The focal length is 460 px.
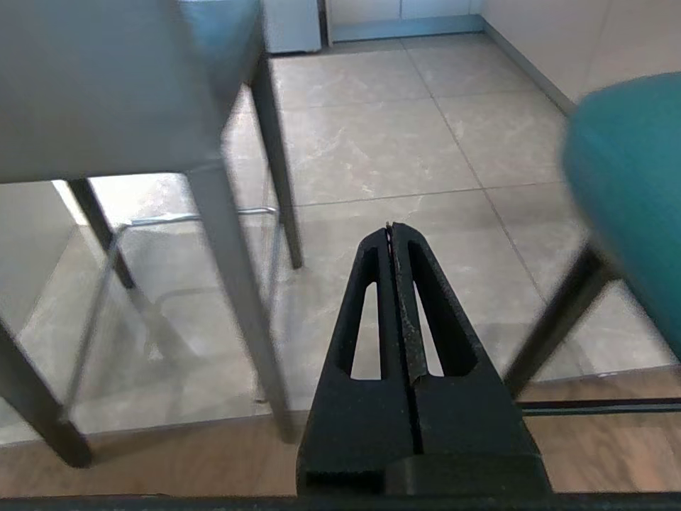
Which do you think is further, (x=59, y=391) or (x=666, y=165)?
(x=59, y=391)

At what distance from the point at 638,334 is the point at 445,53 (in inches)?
59.09

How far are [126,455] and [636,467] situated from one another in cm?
82.4

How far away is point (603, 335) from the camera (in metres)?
0.876

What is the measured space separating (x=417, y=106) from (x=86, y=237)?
44.60 inches

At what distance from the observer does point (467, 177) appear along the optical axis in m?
1.290

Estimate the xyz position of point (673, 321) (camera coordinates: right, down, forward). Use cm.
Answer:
(17.1, 3.4, 22.7)

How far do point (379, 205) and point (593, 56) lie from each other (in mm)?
744

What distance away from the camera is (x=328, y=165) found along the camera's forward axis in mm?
1374

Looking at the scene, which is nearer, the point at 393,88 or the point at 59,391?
the point at 59,391

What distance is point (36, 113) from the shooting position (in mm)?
371

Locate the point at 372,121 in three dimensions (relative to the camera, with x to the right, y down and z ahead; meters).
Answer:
(0.111, -0.459, 1.559)

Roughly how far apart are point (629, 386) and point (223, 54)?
0.841m

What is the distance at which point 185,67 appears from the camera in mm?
357

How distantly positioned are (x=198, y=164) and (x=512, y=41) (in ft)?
5.747

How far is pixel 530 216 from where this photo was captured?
3.761 ft

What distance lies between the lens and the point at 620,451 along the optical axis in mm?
714

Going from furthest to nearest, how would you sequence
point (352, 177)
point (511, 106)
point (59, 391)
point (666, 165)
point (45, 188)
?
point (511, 106) > point (352, 177) > point (45, 188) > point (59, 391) > point (666, 165)

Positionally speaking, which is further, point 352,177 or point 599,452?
point 352,177

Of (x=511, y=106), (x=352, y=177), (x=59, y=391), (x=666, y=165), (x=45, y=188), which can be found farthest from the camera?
(x=511, y=106)

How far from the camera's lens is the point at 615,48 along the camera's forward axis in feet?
3.797

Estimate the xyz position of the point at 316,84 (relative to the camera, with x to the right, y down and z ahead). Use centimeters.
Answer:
(-9.2, -66.8, 179.2)

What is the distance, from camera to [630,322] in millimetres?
893
